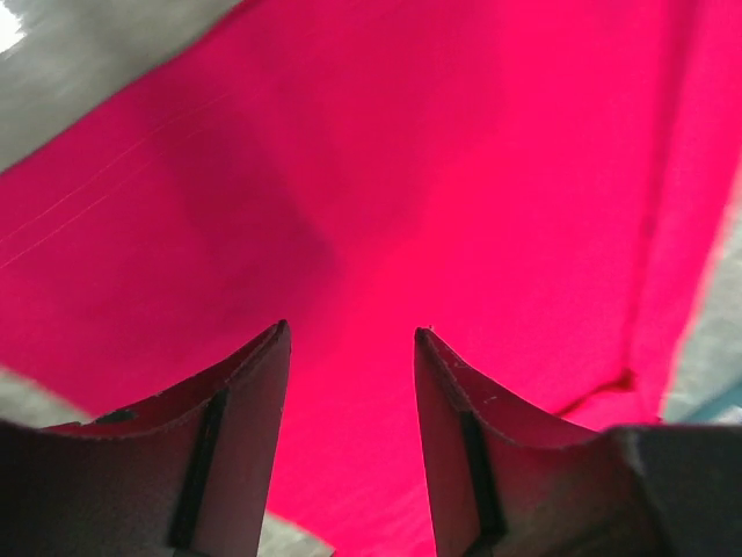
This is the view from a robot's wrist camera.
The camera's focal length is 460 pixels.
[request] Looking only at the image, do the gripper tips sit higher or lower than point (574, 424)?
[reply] higher
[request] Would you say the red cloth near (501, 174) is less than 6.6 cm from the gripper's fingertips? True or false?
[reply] false
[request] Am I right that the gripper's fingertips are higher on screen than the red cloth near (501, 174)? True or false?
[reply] false
